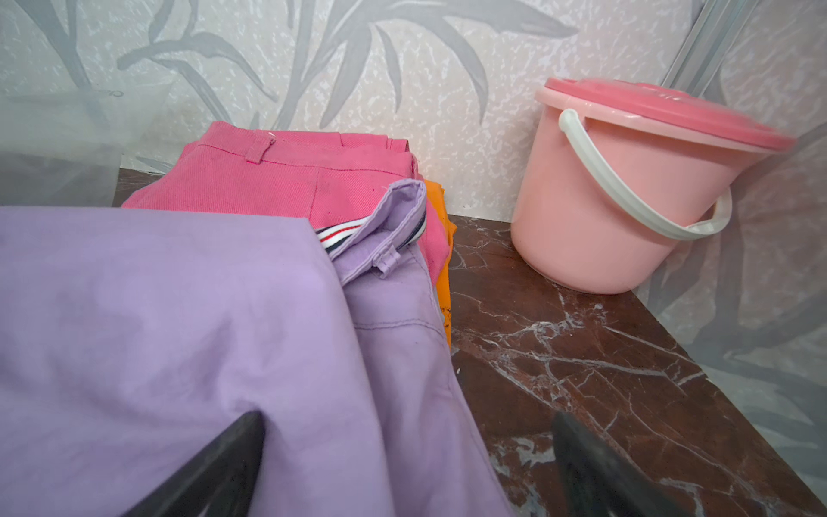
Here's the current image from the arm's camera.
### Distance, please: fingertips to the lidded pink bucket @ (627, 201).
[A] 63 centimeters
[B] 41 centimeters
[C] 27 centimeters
[C] 27 centimeters

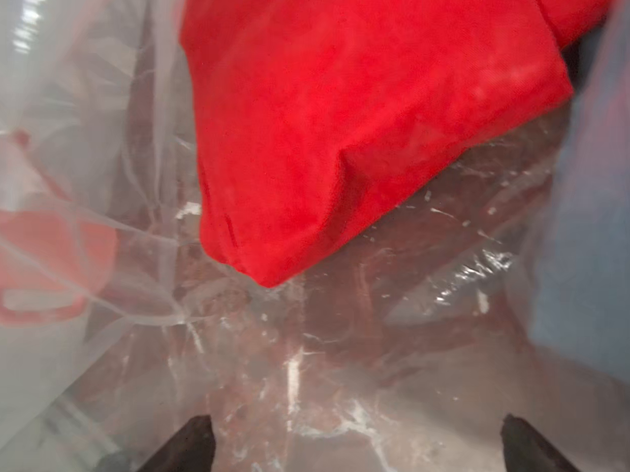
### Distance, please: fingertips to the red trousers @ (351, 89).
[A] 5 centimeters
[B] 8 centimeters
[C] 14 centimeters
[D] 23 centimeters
[C] 14 centimeters

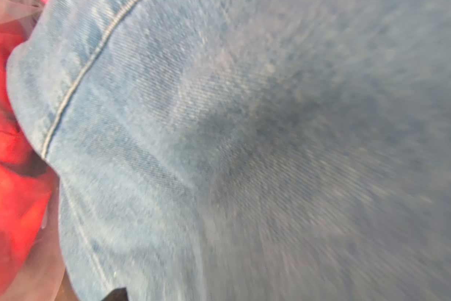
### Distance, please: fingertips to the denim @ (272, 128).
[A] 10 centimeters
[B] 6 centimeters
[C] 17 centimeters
[B] 6 centimeters

